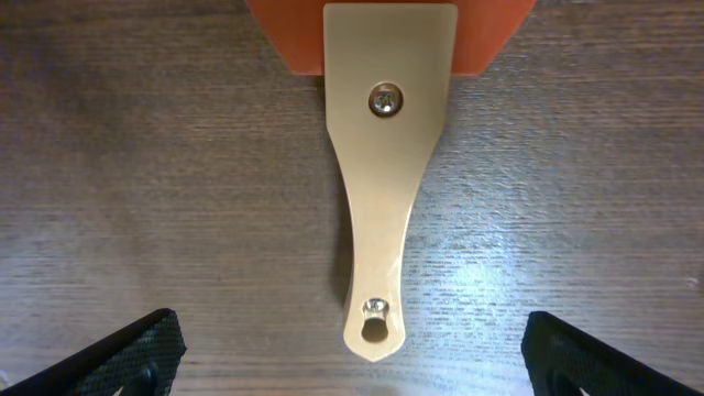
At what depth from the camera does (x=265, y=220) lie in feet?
0.447

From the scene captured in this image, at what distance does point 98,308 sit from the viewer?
159 millimetres

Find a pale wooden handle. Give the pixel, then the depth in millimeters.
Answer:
[387,198], 113 millimeters

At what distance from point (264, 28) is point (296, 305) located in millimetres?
110

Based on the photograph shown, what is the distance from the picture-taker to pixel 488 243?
0.139 metres

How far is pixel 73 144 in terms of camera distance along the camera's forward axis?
0.124 meters

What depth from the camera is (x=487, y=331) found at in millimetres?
160

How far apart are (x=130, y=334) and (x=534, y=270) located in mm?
140

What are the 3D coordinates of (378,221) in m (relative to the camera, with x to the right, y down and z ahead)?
(0.010, 0.008, 0.117)

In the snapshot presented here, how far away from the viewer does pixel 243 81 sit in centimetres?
11.4

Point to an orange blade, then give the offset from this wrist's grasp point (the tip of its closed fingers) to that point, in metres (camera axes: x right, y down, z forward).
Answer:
[287, 34], offset (-0.016, -0.078, -0.001)

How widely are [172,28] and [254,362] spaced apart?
0.146 meters

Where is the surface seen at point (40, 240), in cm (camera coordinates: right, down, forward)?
(-12.5, 1.8, 14.3)

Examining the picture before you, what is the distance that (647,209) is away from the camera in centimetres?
13.2

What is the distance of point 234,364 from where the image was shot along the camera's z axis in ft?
0.566

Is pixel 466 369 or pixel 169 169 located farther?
pixel 466 369

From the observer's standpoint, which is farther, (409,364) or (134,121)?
(409,364)

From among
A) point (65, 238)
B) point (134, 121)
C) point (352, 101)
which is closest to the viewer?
point (352, 101)

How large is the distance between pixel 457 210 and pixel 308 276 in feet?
0.214
